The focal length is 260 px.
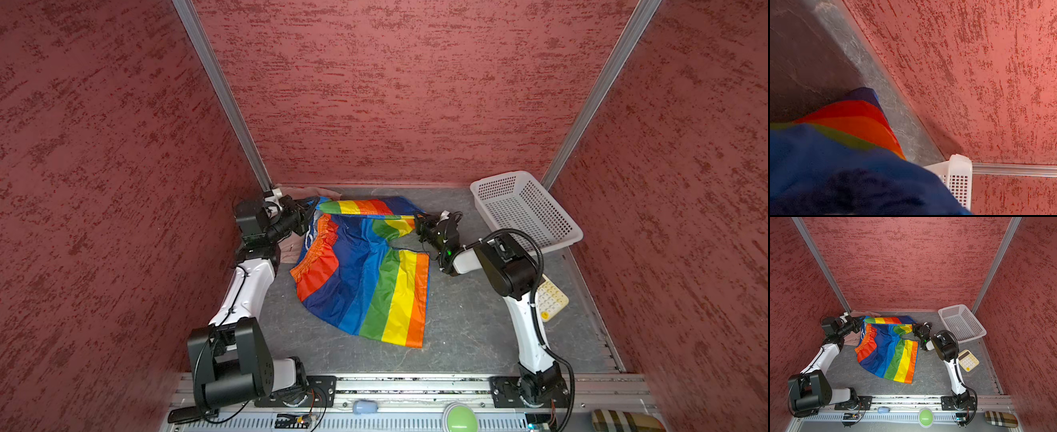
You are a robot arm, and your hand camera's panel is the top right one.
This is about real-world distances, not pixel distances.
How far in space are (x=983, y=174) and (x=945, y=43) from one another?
0.627 meters

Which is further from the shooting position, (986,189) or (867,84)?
(986,189)

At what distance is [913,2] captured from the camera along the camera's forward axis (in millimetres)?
464

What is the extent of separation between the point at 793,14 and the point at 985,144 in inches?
23.85

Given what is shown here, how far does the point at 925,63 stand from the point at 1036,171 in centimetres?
60.4

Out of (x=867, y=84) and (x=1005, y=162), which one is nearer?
(x=867, y=84)

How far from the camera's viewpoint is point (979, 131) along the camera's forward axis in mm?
763

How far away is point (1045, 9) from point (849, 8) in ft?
1.101

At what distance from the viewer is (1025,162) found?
2.885 ft

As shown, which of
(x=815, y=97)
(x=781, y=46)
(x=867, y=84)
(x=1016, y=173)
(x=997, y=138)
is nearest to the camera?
(x=781, y=46)

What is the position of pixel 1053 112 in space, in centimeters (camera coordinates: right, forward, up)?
(34.2, 58.9, -1.0)

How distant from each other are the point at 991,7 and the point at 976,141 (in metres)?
0.491

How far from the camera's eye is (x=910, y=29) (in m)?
0.517

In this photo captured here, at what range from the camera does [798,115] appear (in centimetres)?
40.6

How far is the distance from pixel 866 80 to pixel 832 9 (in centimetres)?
12.6

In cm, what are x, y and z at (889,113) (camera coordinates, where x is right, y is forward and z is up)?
(-4.3, 60.9, -1.5)

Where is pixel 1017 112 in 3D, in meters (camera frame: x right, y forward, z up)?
(0.263, 0.632, -0.012)

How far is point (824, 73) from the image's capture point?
0.447 metres

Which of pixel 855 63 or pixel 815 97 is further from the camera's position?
pixel 855 63

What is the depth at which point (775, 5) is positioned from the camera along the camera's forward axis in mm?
383

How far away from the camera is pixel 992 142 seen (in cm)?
81.0

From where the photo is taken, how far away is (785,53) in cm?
39.2

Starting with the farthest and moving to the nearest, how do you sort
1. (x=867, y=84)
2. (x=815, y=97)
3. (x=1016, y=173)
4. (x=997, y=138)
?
(x=1016, y=173)
(x=997, y=138)
(x=867, y=84)
(x=815, y=97)
